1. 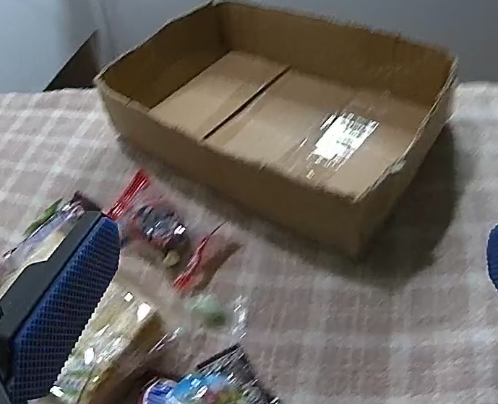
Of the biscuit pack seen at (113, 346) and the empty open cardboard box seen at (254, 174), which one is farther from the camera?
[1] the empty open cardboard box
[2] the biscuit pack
[1] the empty open cardboard box
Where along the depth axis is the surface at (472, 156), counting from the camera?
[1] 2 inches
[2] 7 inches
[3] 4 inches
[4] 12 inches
[4] 12 inches
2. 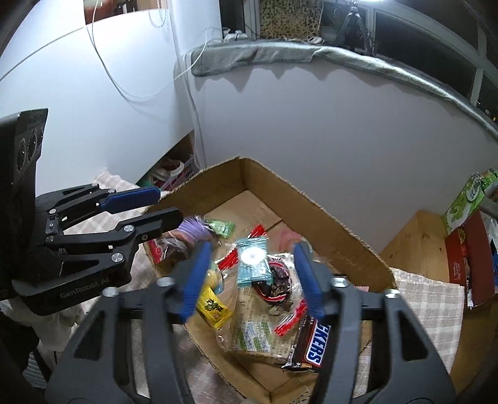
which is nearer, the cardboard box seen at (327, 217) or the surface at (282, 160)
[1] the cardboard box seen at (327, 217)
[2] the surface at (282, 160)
[1] the cardboard box seen at (327, 217)
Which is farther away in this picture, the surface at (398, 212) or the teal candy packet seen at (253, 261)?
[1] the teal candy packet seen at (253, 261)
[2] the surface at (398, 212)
[2] the surface at (398, 212)
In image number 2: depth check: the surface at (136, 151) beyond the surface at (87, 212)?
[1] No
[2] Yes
[2] Yes
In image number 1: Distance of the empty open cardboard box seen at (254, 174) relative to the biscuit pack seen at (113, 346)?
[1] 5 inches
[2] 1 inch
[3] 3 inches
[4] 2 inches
[1] 5 inches
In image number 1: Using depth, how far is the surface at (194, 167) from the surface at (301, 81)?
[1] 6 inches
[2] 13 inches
[1] 6 inches
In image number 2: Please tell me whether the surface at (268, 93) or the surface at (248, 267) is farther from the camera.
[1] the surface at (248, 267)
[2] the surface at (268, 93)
[2] the surface at (268, 93)
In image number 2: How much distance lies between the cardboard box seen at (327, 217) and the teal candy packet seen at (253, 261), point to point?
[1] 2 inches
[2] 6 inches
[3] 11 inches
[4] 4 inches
[4] 4 inches
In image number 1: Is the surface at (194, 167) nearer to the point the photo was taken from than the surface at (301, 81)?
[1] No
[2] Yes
[2] Yes
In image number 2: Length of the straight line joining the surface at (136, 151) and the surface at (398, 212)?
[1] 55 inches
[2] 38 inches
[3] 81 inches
[2] 38 inches
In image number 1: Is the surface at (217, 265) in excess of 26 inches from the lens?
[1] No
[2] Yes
[1] No
